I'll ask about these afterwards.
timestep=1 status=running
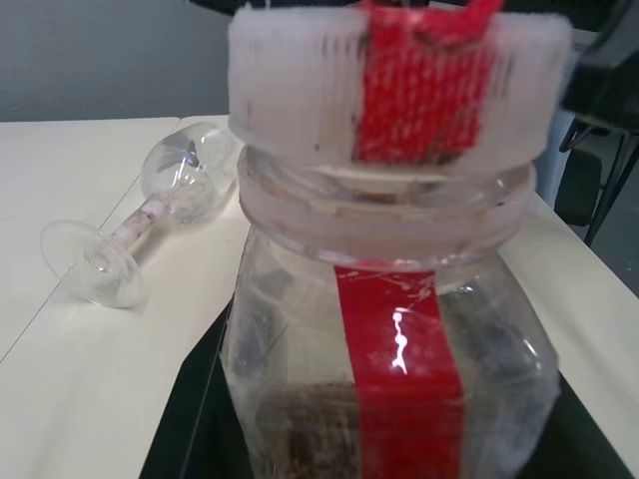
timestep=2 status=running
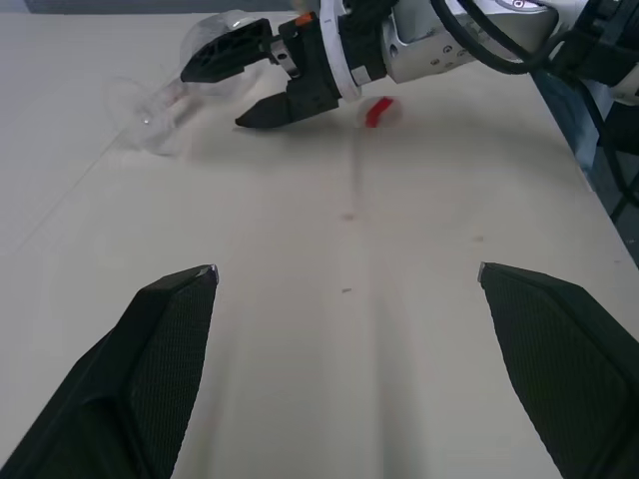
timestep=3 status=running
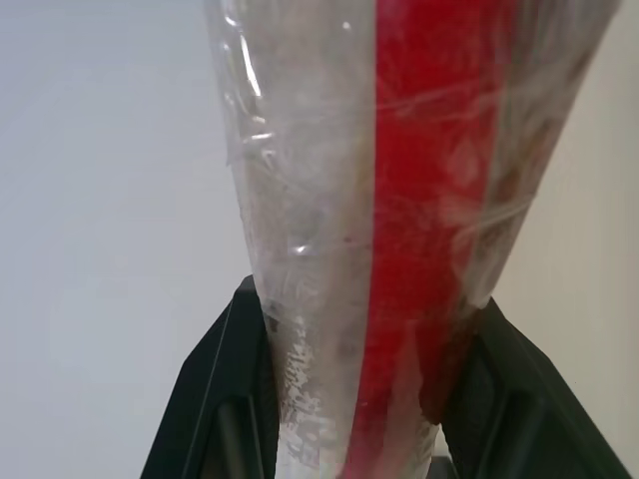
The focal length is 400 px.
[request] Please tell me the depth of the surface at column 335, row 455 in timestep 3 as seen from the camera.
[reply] It's about 7.7 cm away.
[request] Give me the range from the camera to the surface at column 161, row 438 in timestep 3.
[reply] The depth is 5.8 cm.
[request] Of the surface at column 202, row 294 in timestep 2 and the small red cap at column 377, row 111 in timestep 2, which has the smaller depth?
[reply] The surface at column 202, row 294 in timestep 2 is nearer.
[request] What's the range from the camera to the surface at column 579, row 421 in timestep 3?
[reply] Estimated at 6.2 cm.
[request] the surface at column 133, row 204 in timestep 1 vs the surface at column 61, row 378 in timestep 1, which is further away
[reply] Farther: the surface at column 133, row 204 in timestep 1
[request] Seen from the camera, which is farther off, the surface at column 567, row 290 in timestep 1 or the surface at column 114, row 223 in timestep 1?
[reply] My answer is the surface at column 114, row 223 in timestep 1.
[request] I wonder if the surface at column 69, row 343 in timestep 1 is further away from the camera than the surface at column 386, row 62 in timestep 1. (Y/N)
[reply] Y
